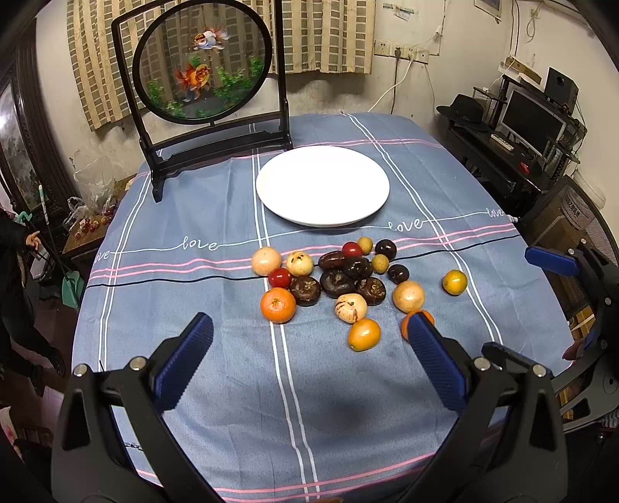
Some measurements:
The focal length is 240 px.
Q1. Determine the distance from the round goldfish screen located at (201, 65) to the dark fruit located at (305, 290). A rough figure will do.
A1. 485 mm

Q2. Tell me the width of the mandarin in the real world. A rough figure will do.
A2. 45 mm

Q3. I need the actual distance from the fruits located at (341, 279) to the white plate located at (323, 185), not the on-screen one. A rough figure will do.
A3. 222 mm

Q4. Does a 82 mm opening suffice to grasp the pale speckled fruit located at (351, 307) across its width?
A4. yes

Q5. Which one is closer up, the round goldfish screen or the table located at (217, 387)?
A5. the table

